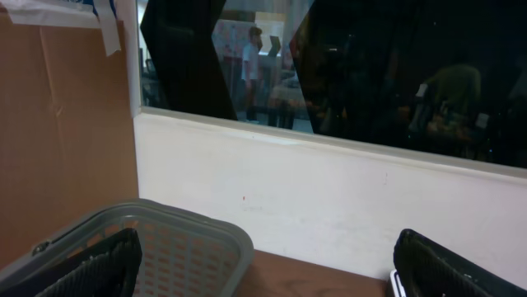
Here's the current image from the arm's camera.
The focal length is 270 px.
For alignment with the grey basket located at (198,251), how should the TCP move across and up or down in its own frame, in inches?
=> It's 4.8 in to the left and 12.3 in down in the gripper's frame.
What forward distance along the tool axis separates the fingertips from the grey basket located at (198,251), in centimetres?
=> About 28.6 cm along the axis.
